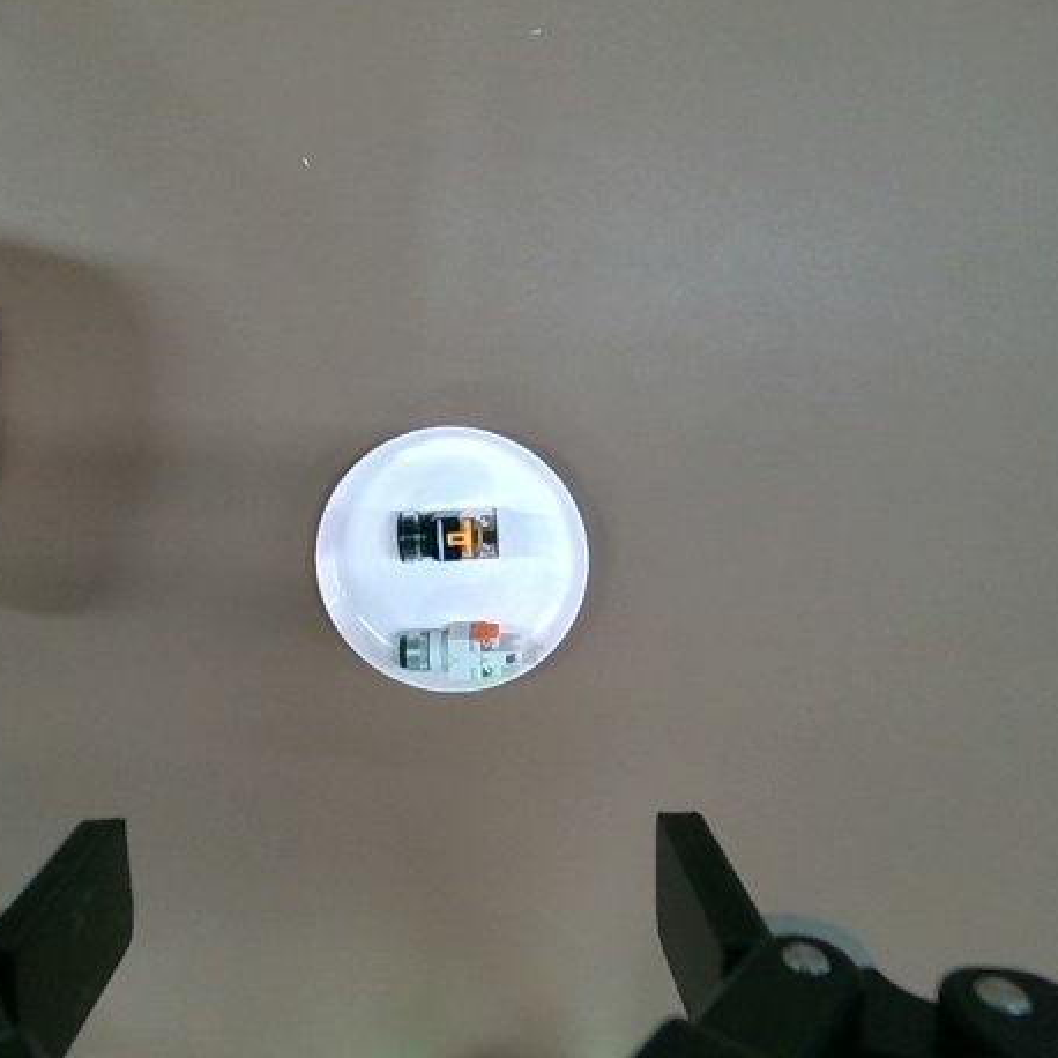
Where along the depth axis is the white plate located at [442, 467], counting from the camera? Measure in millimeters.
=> about 606 mm
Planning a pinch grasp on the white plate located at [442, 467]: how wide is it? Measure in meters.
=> about 0.184 m
